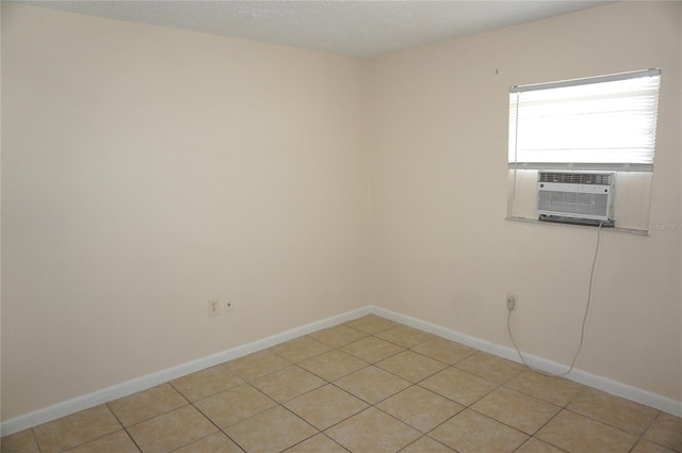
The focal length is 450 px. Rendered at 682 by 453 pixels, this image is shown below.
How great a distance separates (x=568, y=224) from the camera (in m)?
2.80

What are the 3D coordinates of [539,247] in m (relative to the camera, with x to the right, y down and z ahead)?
(1.31, 0.14, 2.98)

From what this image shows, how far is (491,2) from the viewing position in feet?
8.12

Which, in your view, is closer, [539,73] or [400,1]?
[400,1]

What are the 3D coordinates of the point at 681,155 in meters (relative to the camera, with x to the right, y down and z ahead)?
(1.78, -0.37, 2.37)

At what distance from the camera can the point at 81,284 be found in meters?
2.65

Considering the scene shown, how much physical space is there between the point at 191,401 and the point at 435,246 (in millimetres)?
2079

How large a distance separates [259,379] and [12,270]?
156 cm

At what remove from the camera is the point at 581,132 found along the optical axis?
272cm

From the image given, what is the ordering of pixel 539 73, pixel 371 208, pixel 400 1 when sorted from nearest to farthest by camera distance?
pixel 400 1
pixel 539 73
pixel 371 208

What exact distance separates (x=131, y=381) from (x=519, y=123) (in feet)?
9.85

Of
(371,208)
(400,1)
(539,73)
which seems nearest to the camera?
(400,1)

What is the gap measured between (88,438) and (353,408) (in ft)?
4.69

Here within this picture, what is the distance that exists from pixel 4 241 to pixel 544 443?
2975 millimetres

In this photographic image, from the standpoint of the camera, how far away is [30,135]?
2.42 m

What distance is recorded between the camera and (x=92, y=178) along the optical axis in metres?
2.63

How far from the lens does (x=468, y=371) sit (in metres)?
3.07

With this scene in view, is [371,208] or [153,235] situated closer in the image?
[153,235]

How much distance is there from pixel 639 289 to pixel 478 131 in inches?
55.4

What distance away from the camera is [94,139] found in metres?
2.62

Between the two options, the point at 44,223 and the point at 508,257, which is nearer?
the point at 44,223

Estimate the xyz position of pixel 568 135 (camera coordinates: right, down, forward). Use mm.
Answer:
(1393, -555, 2773)

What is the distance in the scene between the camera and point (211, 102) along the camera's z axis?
3.05 meters
